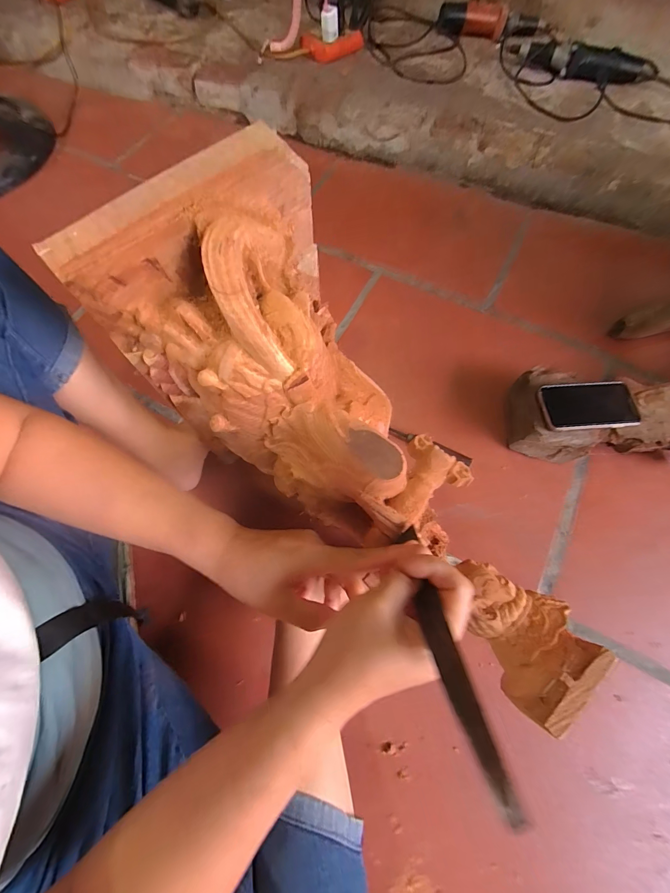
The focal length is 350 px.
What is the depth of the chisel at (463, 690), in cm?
20.7
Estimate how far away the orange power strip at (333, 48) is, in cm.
99.9
